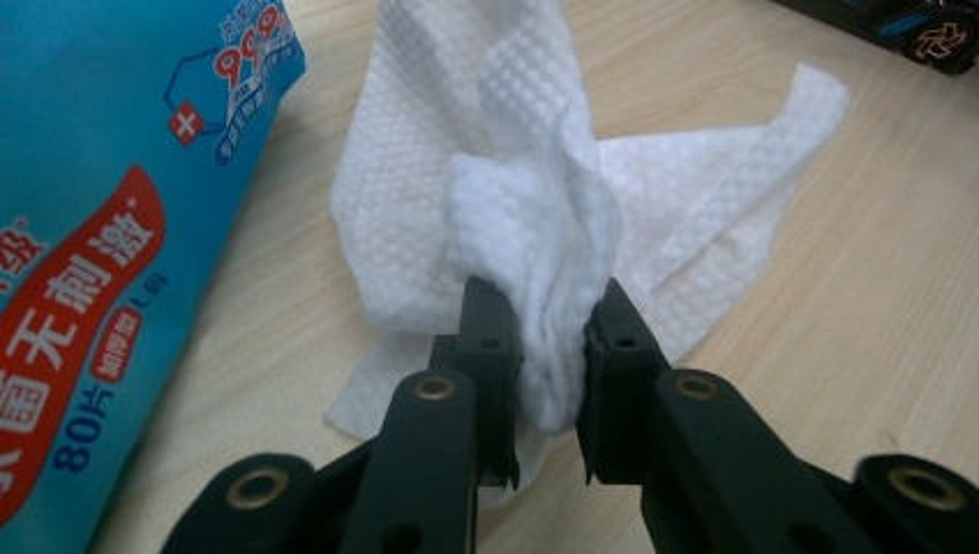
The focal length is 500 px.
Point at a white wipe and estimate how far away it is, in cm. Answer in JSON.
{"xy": [476, 192], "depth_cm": 10.3}
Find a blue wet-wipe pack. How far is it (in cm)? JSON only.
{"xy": [144, 86], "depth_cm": 8.3}
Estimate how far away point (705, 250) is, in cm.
13.2
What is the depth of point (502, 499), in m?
0.103
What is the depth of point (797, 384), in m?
0.136
